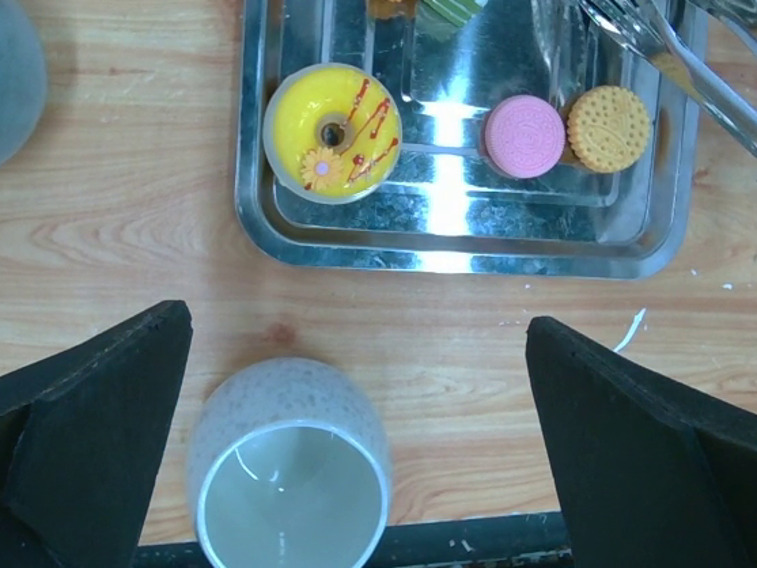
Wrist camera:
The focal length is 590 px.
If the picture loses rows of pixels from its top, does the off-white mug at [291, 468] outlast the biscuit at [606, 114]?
yes
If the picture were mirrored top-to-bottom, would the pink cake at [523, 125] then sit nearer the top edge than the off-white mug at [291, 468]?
no
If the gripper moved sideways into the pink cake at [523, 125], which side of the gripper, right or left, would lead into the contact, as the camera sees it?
right
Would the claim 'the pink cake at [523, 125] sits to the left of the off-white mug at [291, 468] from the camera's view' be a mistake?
yes
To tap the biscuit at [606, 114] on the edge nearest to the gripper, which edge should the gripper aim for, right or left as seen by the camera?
left
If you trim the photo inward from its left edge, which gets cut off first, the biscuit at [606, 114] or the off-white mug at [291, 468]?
the off-white mug
